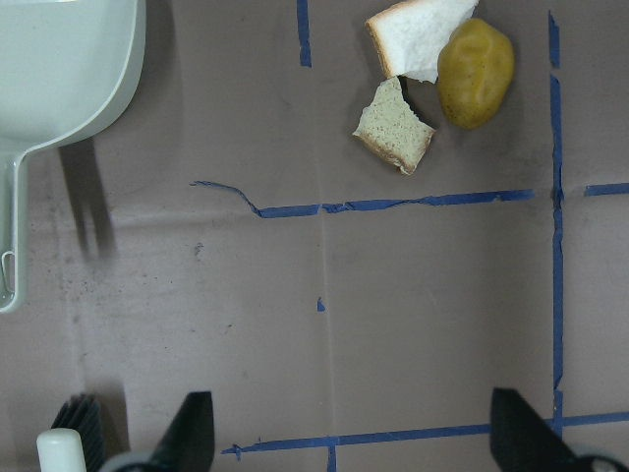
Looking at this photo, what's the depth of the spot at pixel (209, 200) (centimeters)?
44.3cm
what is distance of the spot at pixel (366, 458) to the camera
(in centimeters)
47.6cm
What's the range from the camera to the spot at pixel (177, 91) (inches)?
17.0in
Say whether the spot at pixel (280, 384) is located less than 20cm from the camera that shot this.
no
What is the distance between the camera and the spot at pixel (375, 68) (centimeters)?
43.4cm
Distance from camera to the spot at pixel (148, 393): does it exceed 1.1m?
no
